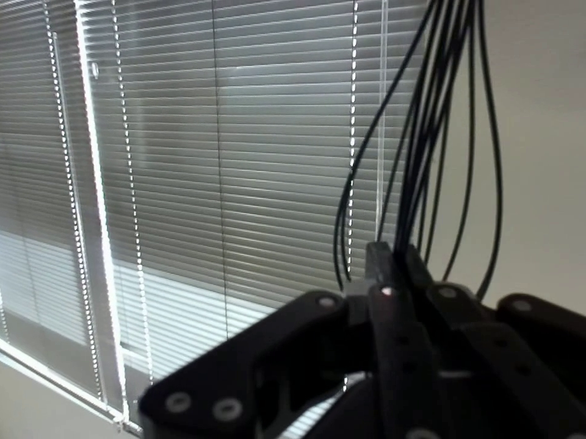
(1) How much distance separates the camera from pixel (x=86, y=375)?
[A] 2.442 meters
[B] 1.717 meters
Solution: B
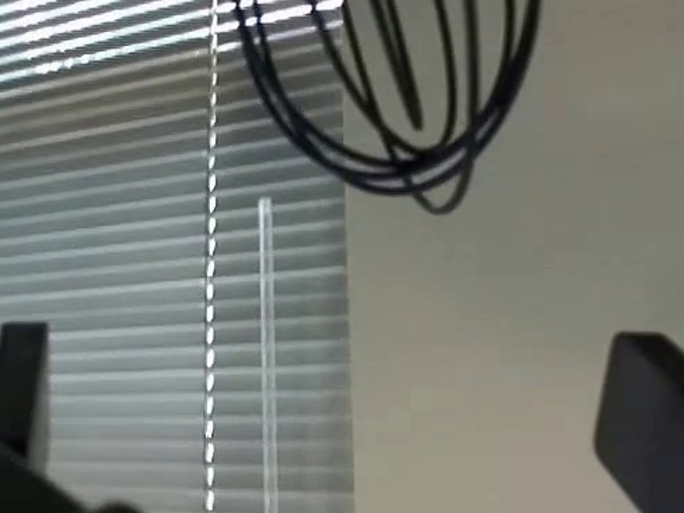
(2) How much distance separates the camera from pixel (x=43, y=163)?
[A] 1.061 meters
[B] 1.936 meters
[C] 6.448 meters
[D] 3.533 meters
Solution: A
